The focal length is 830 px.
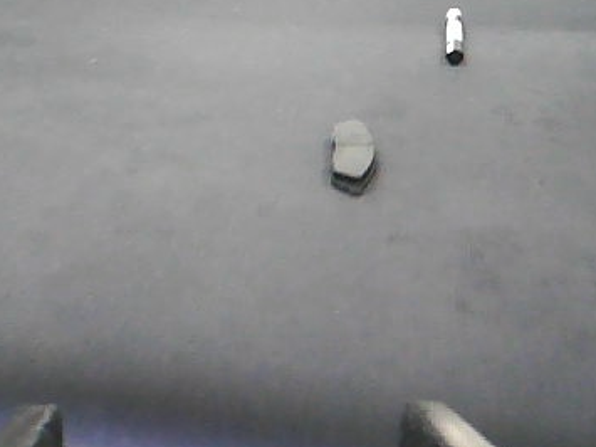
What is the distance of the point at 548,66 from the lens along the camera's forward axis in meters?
0.887

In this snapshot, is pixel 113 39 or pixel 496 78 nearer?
pixel 496 78

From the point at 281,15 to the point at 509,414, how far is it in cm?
66.7

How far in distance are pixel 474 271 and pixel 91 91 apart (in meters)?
0.440

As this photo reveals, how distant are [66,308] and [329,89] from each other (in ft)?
1.299

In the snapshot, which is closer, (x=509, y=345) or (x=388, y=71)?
(x=509, y=345)

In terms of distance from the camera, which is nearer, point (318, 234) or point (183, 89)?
point (318, 234)

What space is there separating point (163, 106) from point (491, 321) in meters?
0.401

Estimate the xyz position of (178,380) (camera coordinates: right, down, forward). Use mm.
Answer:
(-72, 96, 499)

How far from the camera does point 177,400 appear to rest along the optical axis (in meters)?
0.493

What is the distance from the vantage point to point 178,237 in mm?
604

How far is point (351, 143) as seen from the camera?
707mm

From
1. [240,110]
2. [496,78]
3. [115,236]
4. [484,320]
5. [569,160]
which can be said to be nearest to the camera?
[484,320]

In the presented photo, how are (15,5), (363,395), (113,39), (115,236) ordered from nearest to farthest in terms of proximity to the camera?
(363,395), (115,236), (113,39), (15,5)

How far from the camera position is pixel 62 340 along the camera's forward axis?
0.517m

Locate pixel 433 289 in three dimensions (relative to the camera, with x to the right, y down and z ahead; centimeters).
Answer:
(9.0, 4.4, 56.0)

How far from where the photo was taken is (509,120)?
0.777 m

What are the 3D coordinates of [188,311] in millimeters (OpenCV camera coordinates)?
(-71, 58, 535)

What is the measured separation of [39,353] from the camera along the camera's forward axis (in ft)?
1.677

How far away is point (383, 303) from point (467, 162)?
20.9cm

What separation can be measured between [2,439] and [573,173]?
64.7 cm

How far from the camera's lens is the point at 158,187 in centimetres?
66.6

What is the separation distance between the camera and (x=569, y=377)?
1.633 feet
